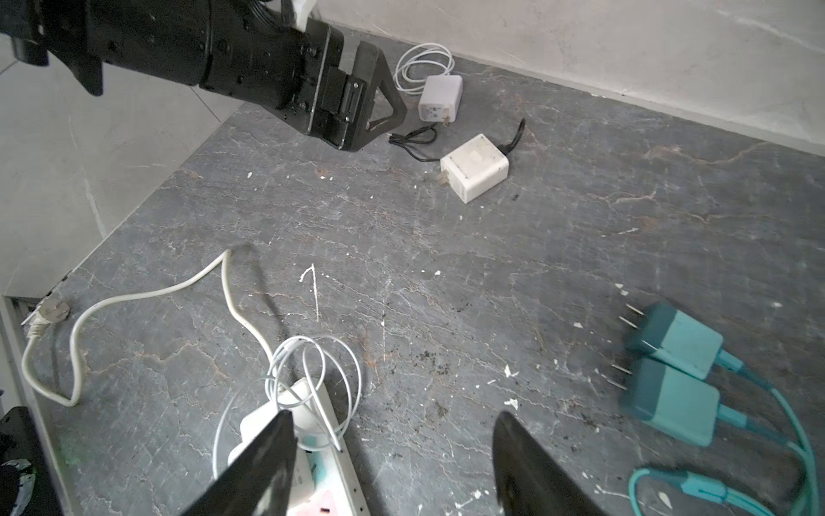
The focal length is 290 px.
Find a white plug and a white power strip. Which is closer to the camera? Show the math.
White plug: pixel (439, 101), depth ≈ 38.1 cm
White power strip: pixel (336, 499), depth ≈ 22.7 cm
Compare the depths: 22.7 < 38.1
Closer to the camera: white power strip
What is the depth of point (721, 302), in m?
0.25
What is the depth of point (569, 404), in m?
0.24
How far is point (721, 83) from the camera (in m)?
0.31
